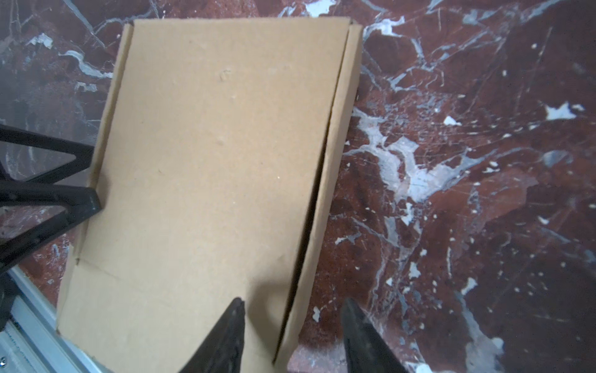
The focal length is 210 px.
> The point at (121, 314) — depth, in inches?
Roughly 4.9 inches
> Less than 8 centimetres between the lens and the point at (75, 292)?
No
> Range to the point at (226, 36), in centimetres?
Roughly 11.8 centimetres
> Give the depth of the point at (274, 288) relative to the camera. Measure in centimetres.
Roughly 9.8 centimetres
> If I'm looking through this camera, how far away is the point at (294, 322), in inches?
Roughly 4.0 inches
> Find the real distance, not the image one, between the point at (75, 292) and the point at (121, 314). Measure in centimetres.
Roughly 4.4 centimetres
